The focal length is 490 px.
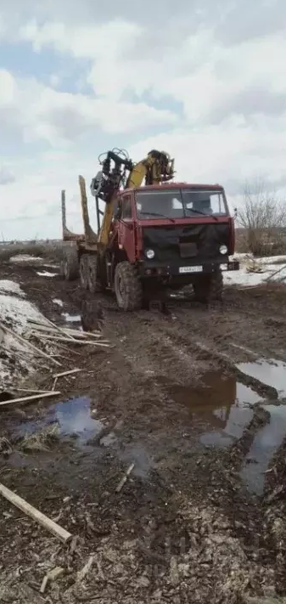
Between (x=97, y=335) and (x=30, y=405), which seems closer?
(x=30, y=405)

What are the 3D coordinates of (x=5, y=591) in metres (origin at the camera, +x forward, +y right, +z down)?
(2.35, -0.66, 1.40)

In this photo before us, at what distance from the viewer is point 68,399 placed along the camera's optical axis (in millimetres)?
5364

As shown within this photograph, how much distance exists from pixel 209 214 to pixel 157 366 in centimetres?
511

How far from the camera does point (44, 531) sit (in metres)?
2.83

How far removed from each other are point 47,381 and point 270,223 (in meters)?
19.9

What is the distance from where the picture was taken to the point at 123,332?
8.64 m

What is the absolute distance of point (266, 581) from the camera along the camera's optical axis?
2.33 meters

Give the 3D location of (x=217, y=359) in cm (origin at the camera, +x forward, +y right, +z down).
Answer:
(649, 99, 76)

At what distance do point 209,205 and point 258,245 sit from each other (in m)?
12.9

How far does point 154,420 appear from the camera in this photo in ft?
14.8

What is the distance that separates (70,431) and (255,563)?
2.31 m

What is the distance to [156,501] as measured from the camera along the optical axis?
3115 millimetres

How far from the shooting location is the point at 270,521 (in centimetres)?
282

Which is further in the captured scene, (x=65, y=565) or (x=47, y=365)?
(x=47, y=365)

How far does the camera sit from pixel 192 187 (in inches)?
411

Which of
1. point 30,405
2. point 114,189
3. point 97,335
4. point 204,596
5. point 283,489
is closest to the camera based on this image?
point 204,596

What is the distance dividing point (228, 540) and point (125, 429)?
1823 millimetres

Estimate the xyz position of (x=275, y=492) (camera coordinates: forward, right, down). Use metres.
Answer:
(3.11, 0.84, 1.21)

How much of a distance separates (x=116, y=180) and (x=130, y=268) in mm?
3442

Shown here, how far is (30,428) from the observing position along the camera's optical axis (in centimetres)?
456

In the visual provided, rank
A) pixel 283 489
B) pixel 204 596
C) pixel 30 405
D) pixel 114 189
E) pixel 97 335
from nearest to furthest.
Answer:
pixel 204 596, pixel 283 489, pixel 30 405, pixel 97 335, pixel 114 189

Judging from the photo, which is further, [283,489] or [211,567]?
[283,489]
